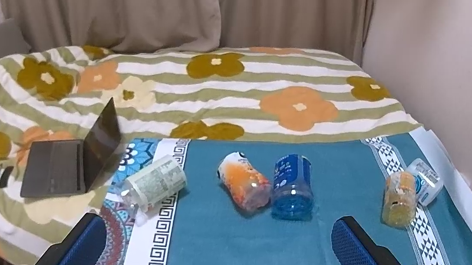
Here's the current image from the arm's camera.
Input: Guess how far the blue cup at pixel (x=292, y=187) is from the lens. (Unit: mm) Just the number.
Output: 372
Input: Measure the width of the blue cup at pixel (x=292, y=187) from the image. (Unit: mm) Just the number.
Output: 56
